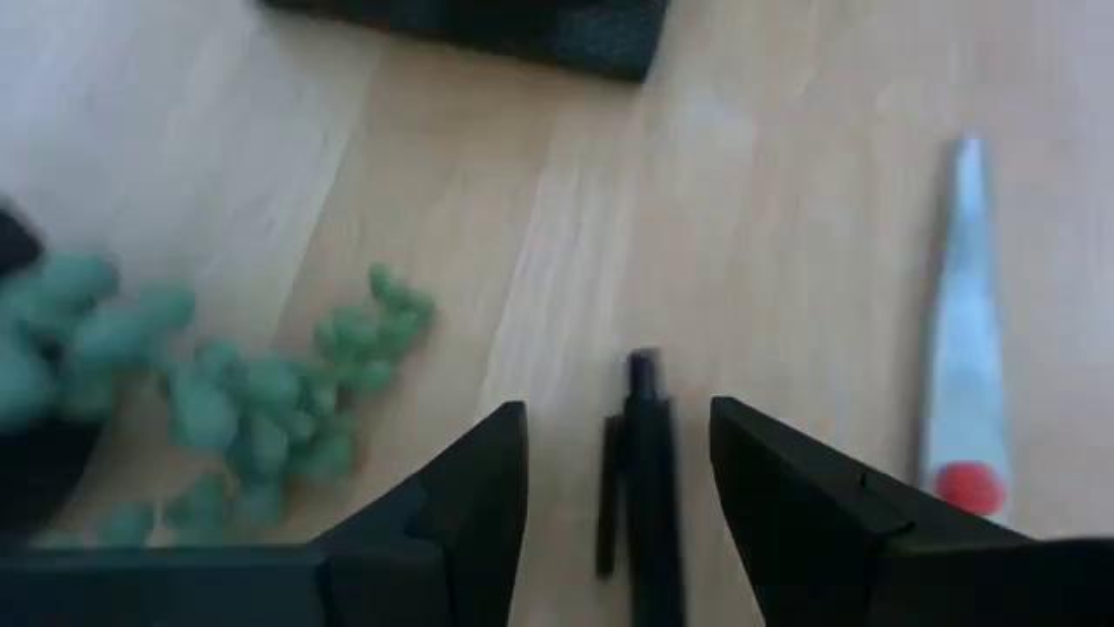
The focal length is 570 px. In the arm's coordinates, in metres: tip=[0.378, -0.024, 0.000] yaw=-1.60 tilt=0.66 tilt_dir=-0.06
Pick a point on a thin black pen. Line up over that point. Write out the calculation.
Thin black pen: pixel (644, 479)
Spot straight below the gripper: (611, 420)
Offset right in the image ≈ 0.006 m
Offset up in the image ≈ -0.012 m
Image right, in the arm's axes = (cos(yaw), sin(yaw)) = (cos(-1.60), sin(-1.60)) = (-0.029, -1.000)
Image up, in the arm's axes = (-sin(yaw), cos(yaw)) = (1.000, -0.029)
Move = offset right × image right + offset up × image up = 0.006 × (-0.029, -1.000) + (-0.012) × (1.000, -0.029) = (-0.012, -0.006) m
New position = tip + move = (0.378, -0.024) + (-0.012, -0.006) = (0.366, -0.030) m
Distance to move = √((-0.012)² + (-0.006)²) = 0.013 m
Lined up before the move (within 0.02 m)? 0.013 < 0.02, so yes
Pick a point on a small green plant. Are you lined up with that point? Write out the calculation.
Small green plant: pixel (263, 401)
Spot straight below the gripper: (611, 420)
Offset right in the image ≈ -0.065 m
Offset up in the image ≈ 0.002 m
Image right, in the arm's axes = (cos(yaw), sin(yaw)) = (cos(-1.60), sin(-1.60)) = (-0.029, -1.000)
Image up, in the arm's axes = (-sin(yaw), cos(yaw)) = (1.000, -0.029)
Move = offset right × image right + offset up × image up = -0.065 × (-0.029, -1.000) + 0.002 × (1.000, -0.029) = (0.004, 0.065) m
New position = tip + move = (0.378, -0.024) + (0.004, 0.065) = (0.382, 0.041) m
Distance to move = √(0.004² + 0.065²) = 0.065 m
Lined up (within 0.02 m)? 0.065 ≥ 0.02, so no
